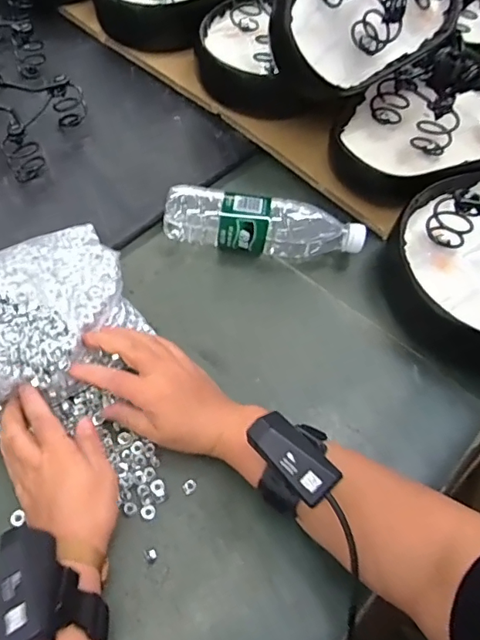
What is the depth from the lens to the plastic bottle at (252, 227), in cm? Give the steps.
Opposite edges: (163, 213), (365, 241)
Physical size across the line of sight ≈ 23.9 cm
Size in pixels = √((365 - 163)² + (241 - 213)²) = 204 px
Focal length ≈ 500 px
Depth = focal length · physical size / size in pixels = 500 · 23.9 / 204 = 58.6 cm
